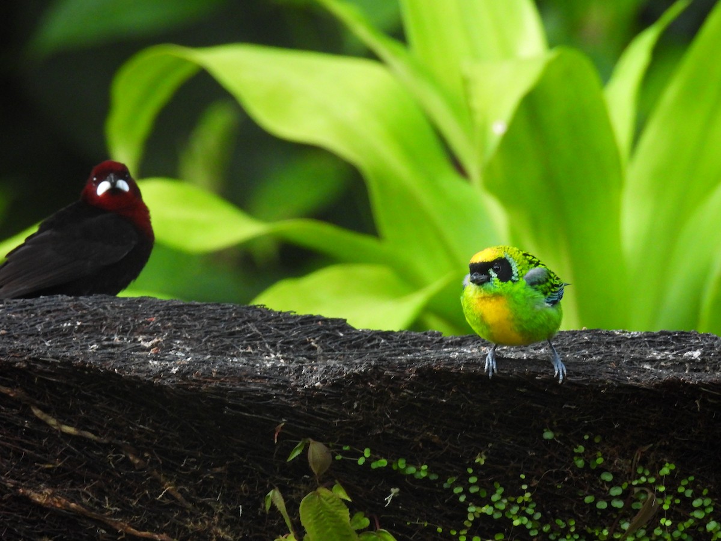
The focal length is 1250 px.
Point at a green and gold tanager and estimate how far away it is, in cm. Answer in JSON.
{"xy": [512, 300], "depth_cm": 65.6}
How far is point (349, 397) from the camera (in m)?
0.651
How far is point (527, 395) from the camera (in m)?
0.648
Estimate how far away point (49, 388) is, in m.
0.674
